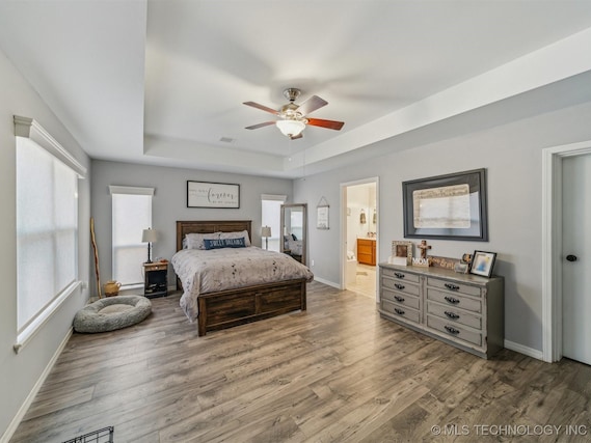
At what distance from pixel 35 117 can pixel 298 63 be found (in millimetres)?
2236

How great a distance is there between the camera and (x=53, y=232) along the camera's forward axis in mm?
2561

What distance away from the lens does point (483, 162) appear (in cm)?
304

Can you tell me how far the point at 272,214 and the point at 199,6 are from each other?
498 cm

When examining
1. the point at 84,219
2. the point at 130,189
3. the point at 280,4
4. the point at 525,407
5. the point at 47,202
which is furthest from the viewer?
the point at 130,189

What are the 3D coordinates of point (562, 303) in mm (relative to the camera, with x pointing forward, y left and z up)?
(2629, -2697, -830)

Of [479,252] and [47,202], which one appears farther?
[479,252]

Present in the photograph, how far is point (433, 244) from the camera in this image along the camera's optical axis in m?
3.55

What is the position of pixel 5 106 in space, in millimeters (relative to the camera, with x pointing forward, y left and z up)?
(1578, 1879, 748)

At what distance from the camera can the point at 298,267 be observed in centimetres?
391

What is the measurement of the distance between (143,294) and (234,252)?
6.28ft

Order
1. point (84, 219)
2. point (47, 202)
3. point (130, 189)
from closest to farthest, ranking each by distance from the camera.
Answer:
point (47, 202) < point (84, 219) < point (130, 189)

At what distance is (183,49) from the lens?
1950mm

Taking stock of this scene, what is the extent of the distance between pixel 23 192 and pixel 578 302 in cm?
507

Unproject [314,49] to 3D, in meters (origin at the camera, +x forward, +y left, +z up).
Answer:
(1.99, -0.14, 1.36)

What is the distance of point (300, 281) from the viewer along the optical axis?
3.92 meters

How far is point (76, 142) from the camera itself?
335cm

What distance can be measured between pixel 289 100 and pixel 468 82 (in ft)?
5.71

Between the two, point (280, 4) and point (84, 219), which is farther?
point (84, 219)

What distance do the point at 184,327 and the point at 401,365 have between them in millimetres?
2623

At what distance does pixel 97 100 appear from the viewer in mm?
2272

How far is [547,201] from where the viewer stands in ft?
8.35
